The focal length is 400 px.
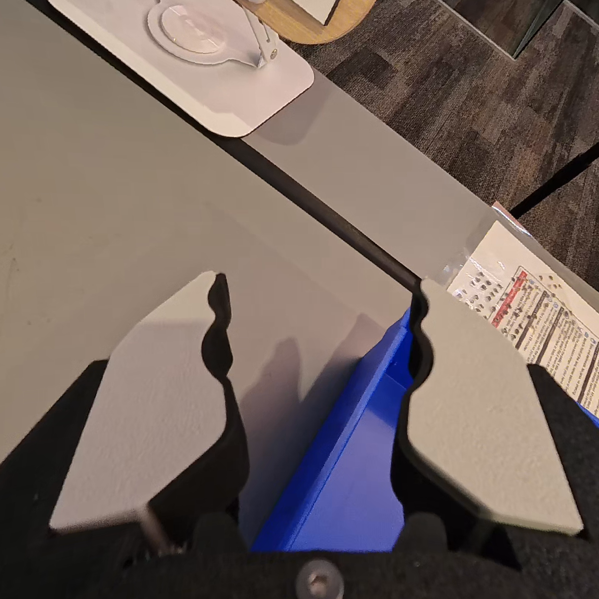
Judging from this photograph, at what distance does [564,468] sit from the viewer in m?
0.064

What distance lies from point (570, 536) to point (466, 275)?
381mm

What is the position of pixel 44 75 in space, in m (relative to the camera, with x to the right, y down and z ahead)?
(-0.209, -0.184, 0.349)

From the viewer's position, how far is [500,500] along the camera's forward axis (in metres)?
0.060

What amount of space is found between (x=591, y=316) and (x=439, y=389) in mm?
475

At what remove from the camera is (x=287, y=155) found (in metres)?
0.398

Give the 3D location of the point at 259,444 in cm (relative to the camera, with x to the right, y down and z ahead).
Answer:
(-2.6, 10.2, 27.8)

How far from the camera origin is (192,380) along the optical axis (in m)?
0.084

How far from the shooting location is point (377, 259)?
0.379 metres

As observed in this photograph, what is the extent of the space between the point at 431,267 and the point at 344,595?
14.89 inches

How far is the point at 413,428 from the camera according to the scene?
0.072 metres

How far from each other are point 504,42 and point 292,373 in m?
2.784

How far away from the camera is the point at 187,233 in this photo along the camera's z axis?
330 mm

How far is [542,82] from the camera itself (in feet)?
7.313

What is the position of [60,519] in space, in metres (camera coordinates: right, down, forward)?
(-0.035, 0.033, 0.060)

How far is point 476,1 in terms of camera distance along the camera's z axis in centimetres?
239.6
